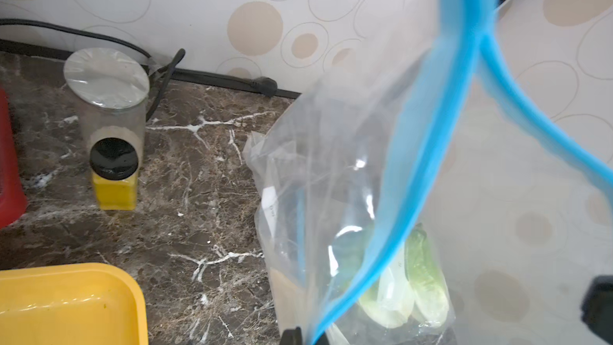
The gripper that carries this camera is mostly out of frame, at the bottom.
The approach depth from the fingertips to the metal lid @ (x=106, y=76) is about 8.6 inches.
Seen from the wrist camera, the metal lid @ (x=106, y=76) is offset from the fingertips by 7.6 inches left.
